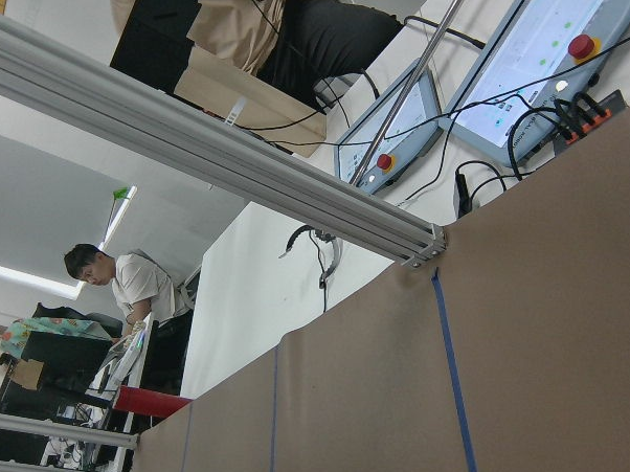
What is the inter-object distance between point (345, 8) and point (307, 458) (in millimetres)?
1156

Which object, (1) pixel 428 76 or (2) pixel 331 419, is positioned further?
(1) pixel 428 76

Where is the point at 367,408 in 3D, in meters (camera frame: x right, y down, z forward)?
(0.069, 0.227, 0.638)

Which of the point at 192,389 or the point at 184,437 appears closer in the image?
the point at 184,437

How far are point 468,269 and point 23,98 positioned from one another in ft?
1.599

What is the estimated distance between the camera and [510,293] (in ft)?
1.684

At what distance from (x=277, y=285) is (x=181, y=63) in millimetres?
580

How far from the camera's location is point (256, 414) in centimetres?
88.0

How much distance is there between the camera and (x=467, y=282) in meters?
0.569

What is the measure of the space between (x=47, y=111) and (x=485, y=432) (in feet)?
1.678

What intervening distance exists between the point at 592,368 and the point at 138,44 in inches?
41.51

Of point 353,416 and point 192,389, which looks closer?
point 353,416

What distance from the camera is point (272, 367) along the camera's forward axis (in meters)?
0.890

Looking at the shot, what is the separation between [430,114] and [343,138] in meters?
0.283

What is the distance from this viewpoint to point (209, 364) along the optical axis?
143.0cm

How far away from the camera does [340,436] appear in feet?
2.185

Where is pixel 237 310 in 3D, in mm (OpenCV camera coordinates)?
(-226, 215, 1403)

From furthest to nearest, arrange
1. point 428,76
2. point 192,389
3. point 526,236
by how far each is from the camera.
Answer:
1. point 192,389
2. point 428,76
3. point 526,236

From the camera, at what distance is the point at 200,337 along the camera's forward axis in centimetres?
158.1

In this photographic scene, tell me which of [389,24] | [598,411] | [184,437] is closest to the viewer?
[598,411]

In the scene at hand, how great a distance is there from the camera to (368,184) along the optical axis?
96.3 centimetres

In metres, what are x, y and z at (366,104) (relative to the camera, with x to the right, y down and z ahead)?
(0.123, -0.313, 1.145)

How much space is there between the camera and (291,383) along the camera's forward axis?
818mm
